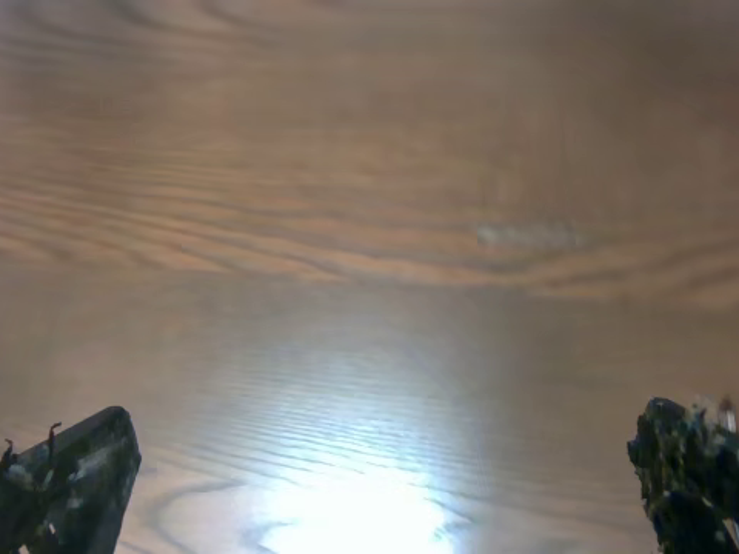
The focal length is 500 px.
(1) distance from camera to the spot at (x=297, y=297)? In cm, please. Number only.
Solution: 42.6
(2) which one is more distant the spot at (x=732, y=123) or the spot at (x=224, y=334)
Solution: spot at (x=224, y=334)
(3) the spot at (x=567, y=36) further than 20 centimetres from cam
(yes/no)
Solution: Yes.
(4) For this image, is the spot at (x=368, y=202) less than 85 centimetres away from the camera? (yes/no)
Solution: Yes.
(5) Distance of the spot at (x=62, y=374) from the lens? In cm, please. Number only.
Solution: 47.4
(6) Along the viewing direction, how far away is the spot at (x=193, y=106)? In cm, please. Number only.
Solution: 45.4
